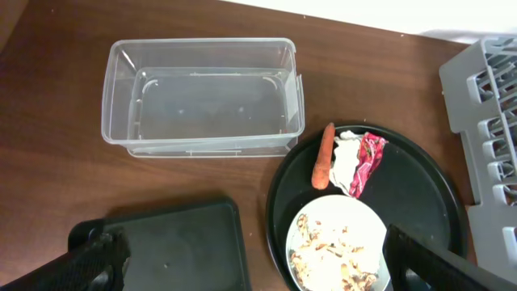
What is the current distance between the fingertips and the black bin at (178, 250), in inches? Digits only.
16.0
